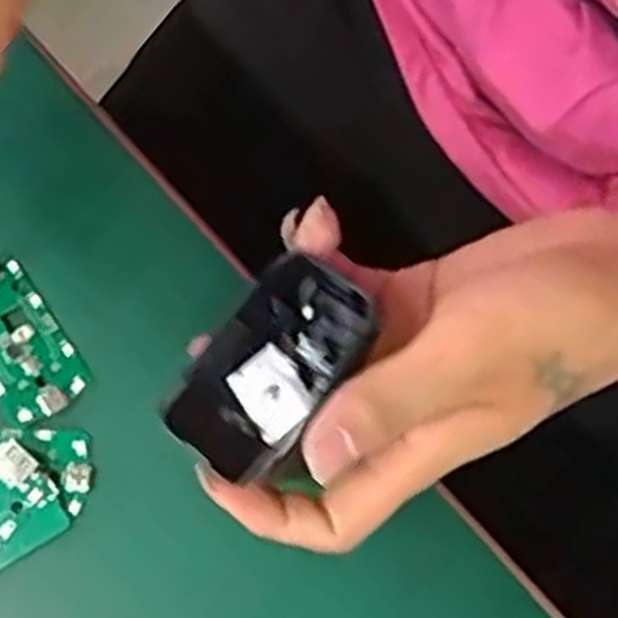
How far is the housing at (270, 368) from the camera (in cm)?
32.0
